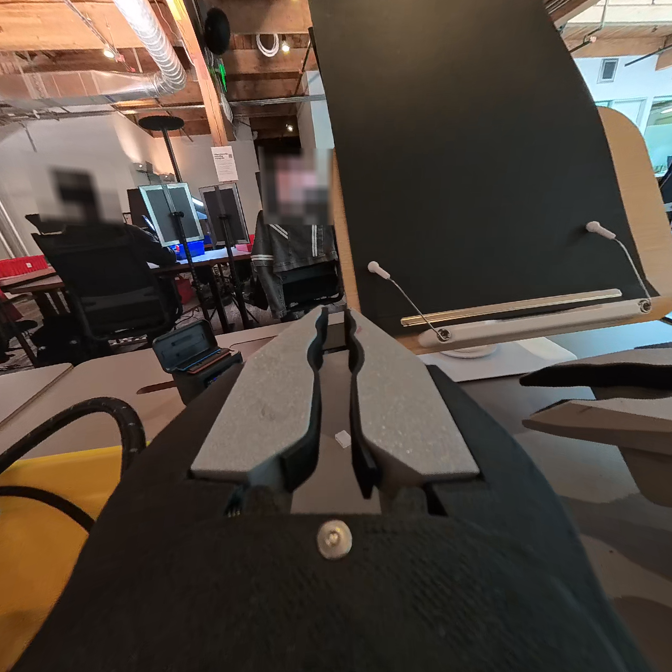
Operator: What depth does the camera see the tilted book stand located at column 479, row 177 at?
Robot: about 0.296 m
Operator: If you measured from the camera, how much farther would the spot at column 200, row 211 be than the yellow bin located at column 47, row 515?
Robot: about 1.834 m
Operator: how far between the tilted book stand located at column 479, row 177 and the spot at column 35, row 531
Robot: about 0.429 m
